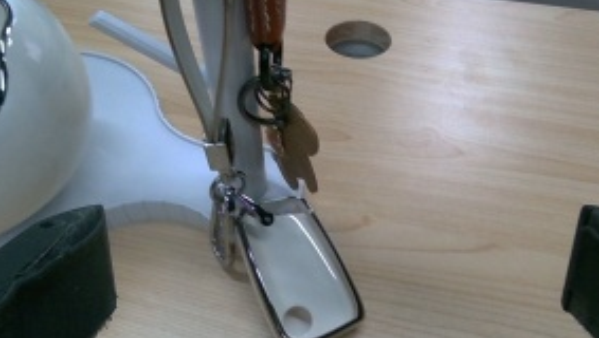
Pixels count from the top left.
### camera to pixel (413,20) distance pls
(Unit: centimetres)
I'd say 37.0 centimetres.

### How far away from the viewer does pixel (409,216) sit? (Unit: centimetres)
Its depth is about 24.4 centimetres.

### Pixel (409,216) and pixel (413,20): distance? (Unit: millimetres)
Straight line: 193 millimetres.

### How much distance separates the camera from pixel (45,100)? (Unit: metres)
About 0.188 metres.

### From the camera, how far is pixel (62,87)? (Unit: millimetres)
It's roughly 198 millimetres from the lens.

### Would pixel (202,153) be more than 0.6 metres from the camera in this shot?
Nope

